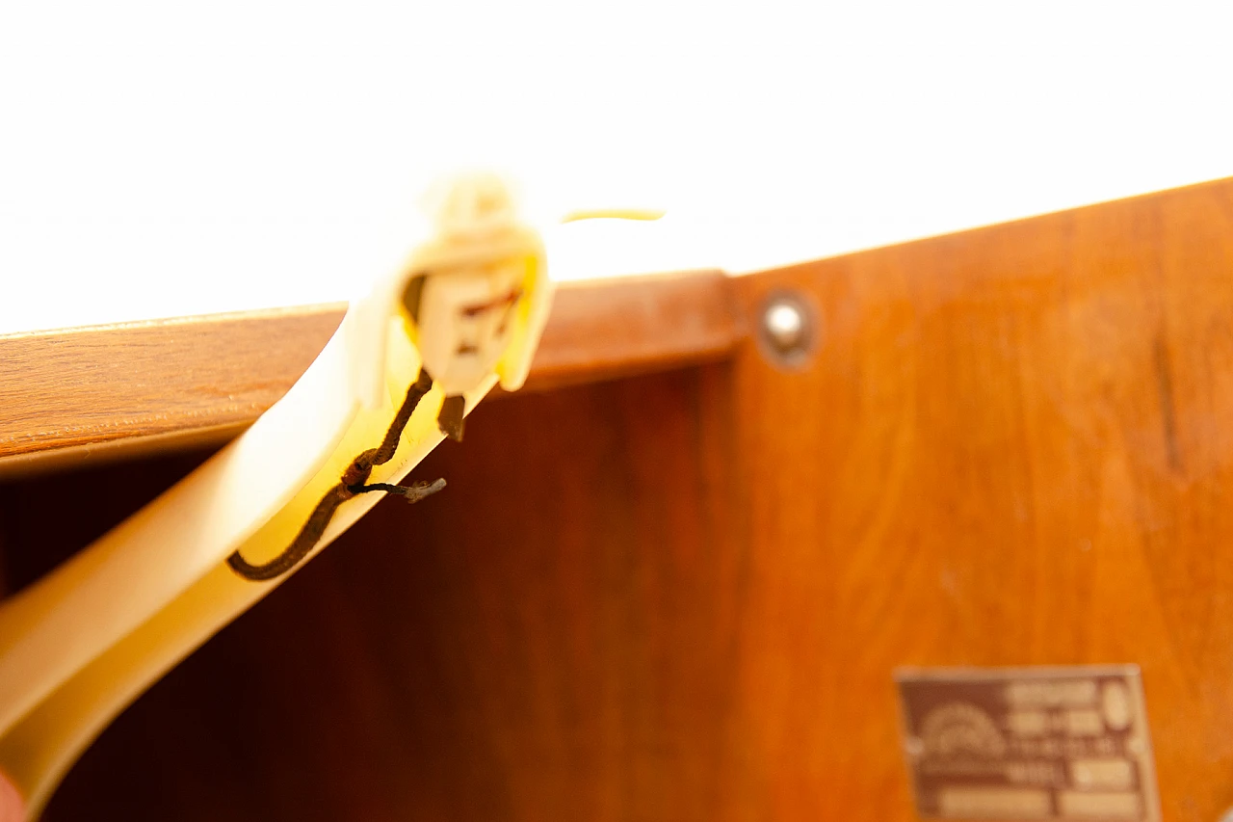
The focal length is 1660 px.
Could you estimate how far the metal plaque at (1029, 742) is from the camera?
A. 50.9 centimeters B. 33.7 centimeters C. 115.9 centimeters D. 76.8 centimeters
B.
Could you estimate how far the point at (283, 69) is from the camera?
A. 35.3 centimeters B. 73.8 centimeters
A.
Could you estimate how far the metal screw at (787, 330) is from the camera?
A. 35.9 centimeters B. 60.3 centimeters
A.
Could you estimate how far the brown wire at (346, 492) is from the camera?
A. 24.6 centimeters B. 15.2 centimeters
A.
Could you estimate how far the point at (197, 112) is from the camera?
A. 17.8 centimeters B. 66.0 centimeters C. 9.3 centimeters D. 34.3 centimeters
D.
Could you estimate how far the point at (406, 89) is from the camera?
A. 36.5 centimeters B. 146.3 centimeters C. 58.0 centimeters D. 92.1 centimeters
A.
